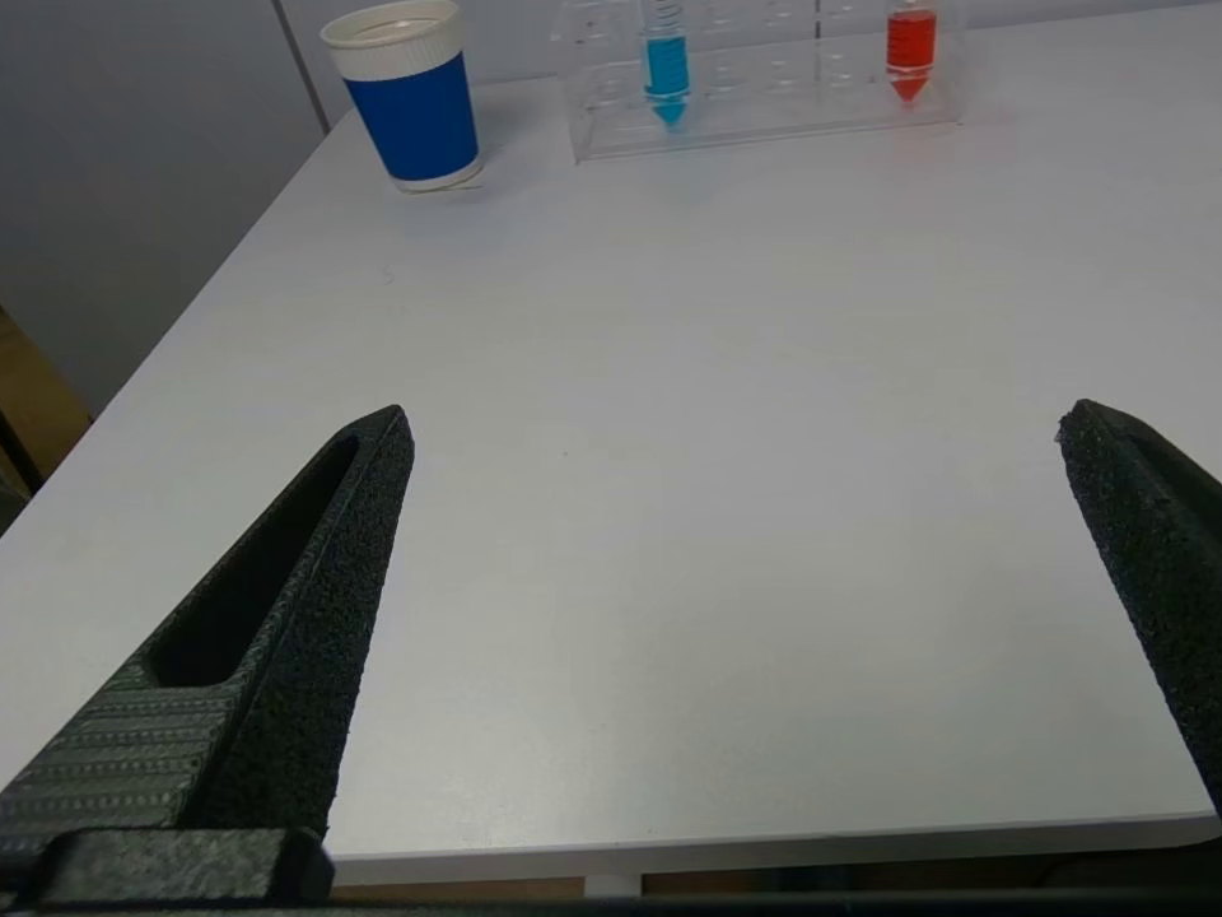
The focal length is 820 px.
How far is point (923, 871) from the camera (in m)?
0.21
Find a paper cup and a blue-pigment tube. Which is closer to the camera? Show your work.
Paper cup: pixel (392, 42), depth: about 44.0 cm
Blue-pigment tube: pixel (665, 55), depth: about 49.0 cm
Comparison: 44.0 < 49.0
Answer: paper cup
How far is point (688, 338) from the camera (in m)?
0.36
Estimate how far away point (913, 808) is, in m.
0.20
